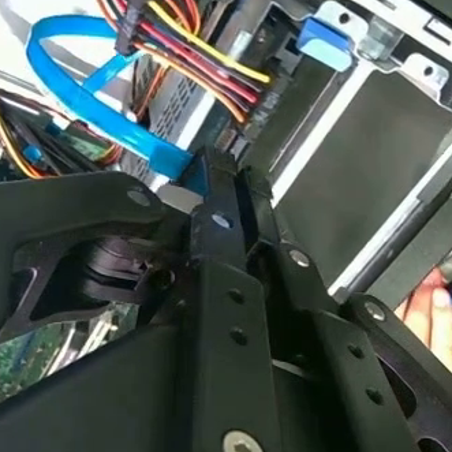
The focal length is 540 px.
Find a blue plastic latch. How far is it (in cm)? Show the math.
Position in the image: (321, 43)
Opposite edges: (300, 31), (352, 58)
Span in pixels = sqrt((352 - 300)^2 + (58 - 31)^2) = 59 px
True span ≈ 1.8 cm
Distance from the camera = focal length * true span / span in pixels = 540 * 1.8 / 59 = 16.5 cm
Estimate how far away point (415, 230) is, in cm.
19.5
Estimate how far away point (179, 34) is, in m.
0.17
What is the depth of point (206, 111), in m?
0.19
